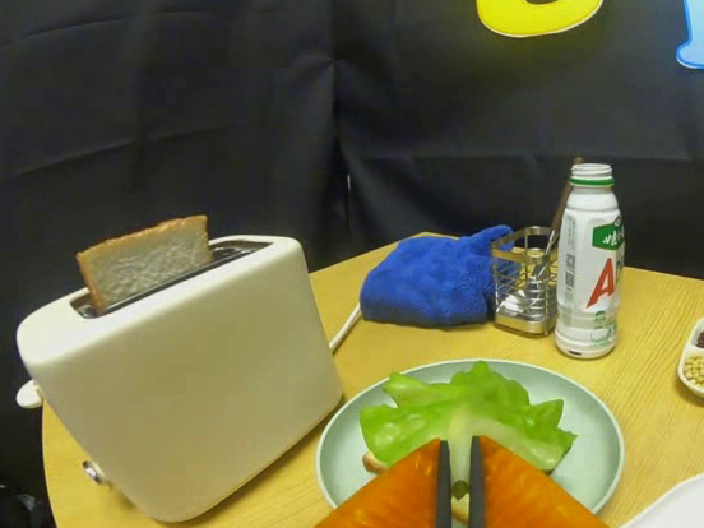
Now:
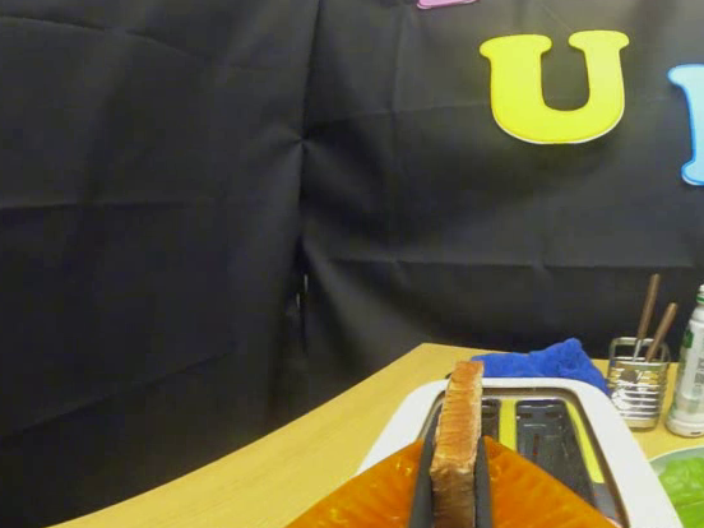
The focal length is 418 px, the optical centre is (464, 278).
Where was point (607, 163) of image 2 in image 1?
[597, 53]
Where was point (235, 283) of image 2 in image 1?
[275, 188]
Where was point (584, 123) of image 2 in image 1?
[565, 12]
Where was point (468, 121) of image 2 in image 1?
[460, 26]
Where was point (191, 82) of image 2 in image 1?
[215, 34]
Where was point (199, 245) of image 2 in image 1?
[239, 160]
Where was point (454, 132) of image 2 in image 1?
[449, 37]
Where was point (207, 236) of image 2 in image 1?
[245, 152]
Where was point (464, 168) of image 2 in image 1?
[460, 69]
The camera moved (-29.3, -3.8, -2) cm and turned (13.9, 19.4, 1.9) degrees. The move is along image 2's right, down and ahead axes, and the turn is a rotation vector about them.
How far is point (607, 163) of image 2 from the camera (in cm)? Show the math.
Same point in image 1: (597, 53)
Lens distortion: too large to triangulate
Depth by eye ≈ 74.8 cm
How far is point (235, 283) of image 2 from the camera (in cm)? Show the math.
Same point in image 1: (275, 188)
Lens distortion: too large to triangulate
Depth by eye ≈ 79.6 cm
